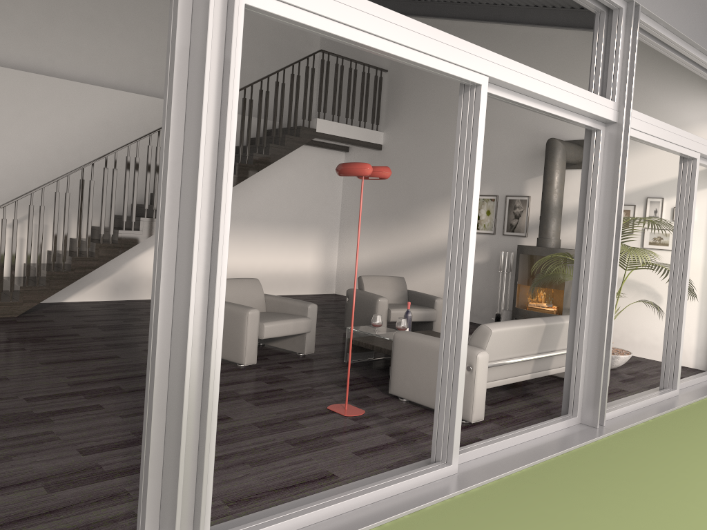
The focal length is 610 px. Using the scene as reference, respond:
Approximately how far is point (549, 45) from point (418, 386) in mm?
5813

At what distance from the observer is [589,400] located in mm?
4456

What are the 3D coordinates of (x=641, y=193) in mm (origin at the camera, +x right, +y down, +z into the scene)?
(3504, -582, 7455)

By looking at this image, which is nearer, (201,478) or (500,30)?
(201,478)

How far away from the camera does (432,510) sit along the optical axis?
2.98 meters

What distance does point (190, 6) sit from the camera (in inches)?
88.3

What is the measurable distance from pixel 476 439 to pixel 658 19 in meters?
3.39

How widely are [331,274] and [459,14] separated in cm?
506

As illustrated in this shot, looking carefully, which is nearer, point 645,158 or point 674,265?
point 674,265

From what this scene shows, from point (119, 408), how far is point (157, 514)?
204 cm

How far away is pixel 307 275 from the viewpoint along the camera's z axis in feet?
36.6

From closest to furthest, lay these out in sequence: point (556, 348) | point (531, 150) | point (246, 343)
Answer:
point (556, 348) < point (246, 343) < point (531, 150)

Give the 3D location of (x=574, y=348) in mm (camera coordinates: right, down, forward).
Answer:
(1626, 785, 4495)

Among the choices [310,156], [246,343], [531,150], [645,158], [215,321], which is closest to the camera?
[215,321]

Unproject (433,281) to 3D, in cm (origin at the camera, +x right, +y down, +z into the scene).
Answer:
(128, 64, 984)

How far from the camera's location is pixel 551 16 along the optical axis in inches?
331

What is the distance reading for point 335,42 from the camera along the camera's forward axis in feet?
38.9

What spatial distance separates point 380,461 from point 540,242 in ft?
15.9

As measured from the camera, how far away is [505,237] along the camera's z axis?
8.86 metres

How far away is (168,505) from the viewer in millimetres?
2255

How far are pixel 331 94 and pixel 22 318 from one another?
7.02 m

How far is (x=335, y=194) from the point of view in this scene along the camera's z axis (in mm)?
11469

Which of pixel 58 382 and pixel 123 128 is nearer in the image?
pixel 58 382
